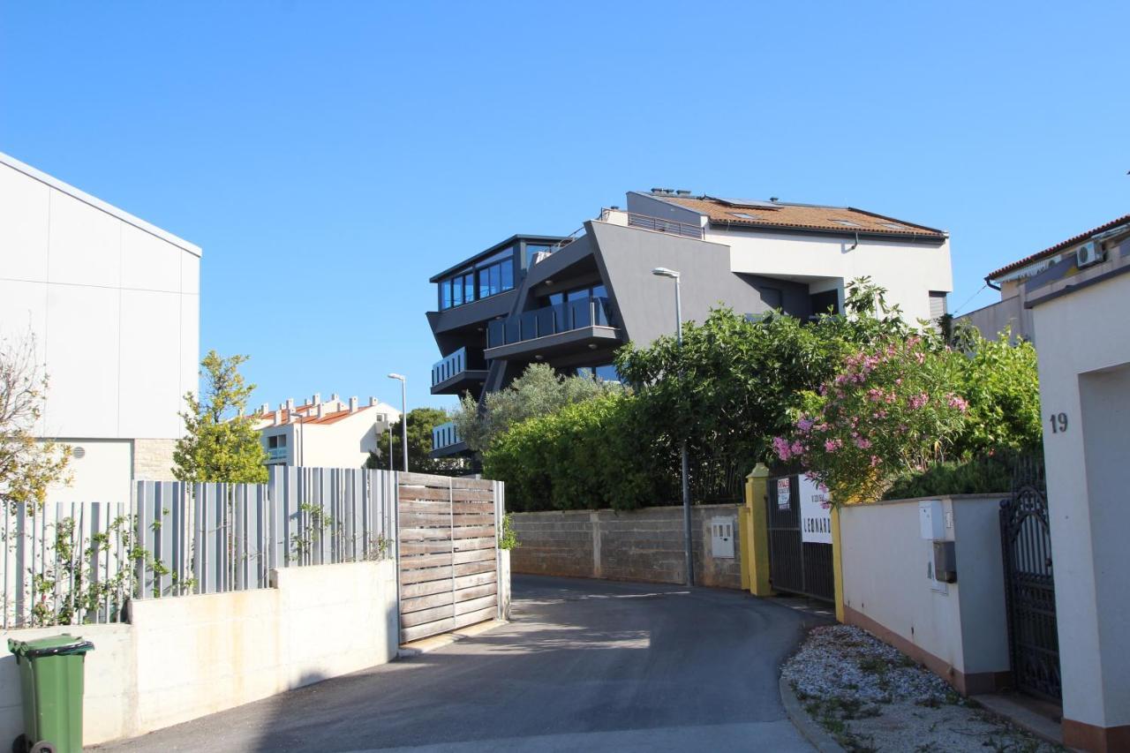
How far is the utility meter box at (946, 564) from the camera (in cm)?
896.1
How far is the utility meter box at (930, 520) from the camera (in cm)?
923.4
